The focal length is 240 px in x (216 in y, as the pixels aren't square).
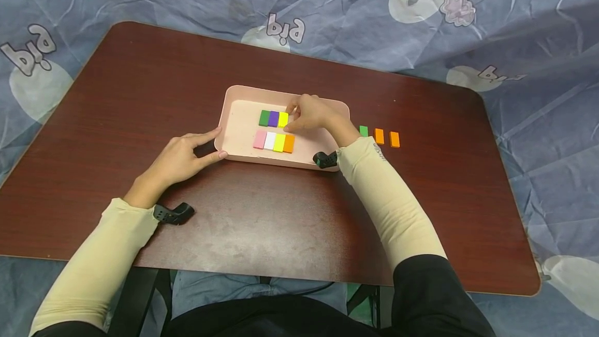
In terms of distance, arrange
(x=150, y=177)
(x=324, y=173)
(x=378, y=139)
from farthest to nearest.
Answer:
(x=378, y=139) > (x=324, y=173) > (x=150, y=177)

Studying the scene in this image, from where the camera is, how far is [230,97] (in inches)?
21.27

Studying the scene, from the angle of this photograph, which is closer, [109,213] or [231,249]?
[109,213]

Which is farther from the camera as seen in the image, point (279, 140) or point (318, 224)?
point (279, 140)

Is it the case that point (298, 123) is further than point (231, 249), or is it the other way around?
point (298, 123)

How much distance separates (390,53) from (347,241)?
0.581 meters

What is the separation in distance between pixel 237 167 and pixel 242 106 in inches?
6.31

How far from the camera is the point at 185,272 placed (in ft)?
1.801

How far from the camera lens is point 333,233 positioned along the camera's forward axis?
0.459 metres

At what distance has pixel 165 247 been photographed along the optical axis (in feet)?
1.300

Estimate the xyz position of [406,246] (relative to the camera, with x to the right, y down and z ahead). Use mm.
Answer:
(136, 111, 314)

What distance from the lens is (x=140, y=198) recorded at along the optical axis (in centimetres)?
36.3

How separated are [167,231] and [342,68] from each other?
2.101 ft

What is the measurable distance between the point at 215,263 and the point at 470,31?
732 millimetres

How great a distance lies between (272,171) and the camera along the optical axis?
19.55 inches

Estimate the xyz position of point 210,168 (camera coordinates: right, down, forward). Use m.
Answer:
(-0.171, 0.000, 0.470)

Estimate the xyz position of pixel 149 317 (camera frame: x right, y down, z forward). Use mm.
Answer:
(-556, 614, 890)

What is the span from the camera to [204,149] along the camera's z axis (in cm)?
49.7

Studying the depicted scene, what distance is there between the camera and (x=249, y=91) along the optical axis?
0.543m

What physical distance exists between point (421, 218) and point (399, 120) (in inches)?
14.24

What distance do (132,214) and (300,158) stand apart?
1.011ft

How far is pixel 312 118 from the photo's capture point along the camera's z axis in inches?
18.19

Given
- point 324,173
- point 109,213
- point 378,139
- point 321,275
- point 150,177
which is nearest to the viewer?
point 109,213
